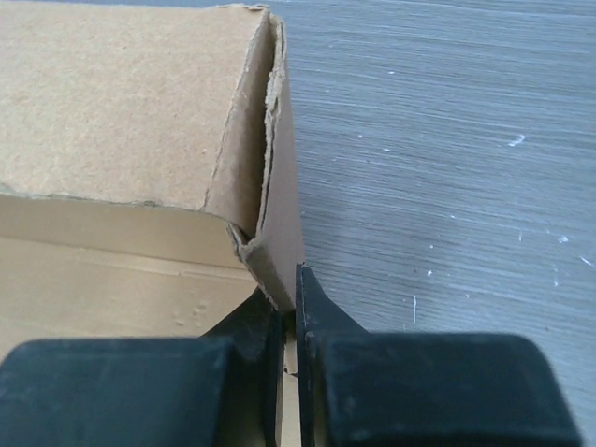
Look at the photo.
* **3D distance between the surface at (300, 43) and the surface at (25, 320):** 29 cm
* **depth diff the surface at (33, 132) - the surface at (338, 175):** -19 cm
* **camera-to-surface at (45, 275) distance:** 26 cm
